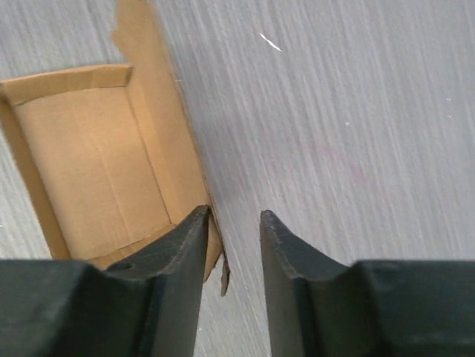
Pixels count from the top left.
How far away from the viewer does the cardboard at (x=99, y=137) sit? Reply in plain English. As far as I can tell, the cardboard is 22.3 cm from the camera.
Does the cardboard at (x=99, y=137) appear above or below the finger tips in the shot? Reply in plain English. The cardboard at (x=99, y=137) appears above the finger tips in the shot.
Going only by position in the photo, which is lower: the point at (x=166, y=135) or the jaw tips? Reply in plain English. The jaw tips are lower in the photo.
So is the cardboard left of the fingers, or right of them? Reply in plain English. The side of the gripper that the cardboard is on is the left.
